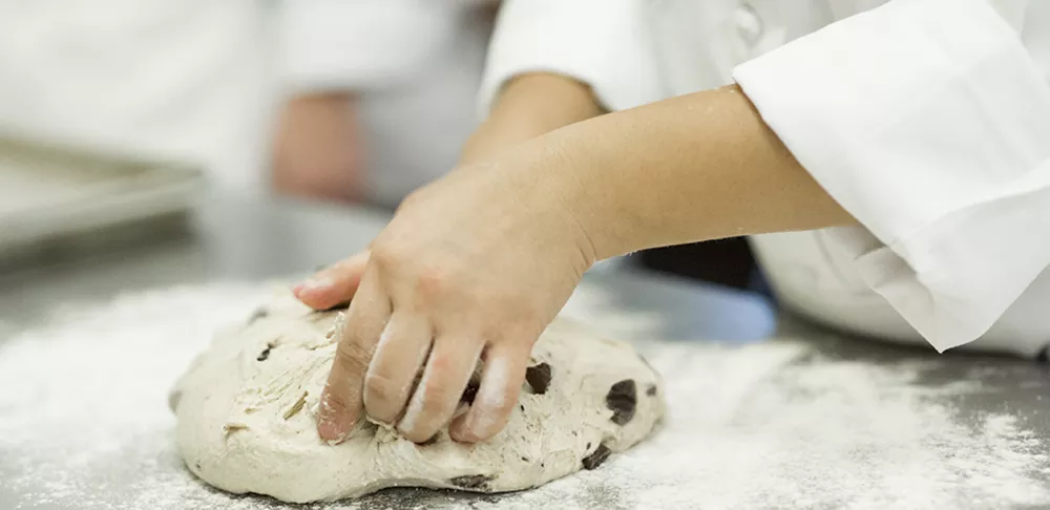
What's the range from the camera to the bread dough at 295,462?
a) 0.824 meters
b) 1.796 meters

a)

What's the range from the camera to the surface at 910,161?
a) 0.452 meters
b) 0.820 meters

b)

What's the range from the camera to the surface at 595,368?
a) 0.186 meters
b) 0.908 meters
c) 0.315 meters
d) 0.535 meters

b)

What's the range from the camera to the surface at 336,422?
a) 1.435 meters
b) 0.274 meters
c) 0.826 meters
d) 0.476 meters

c)

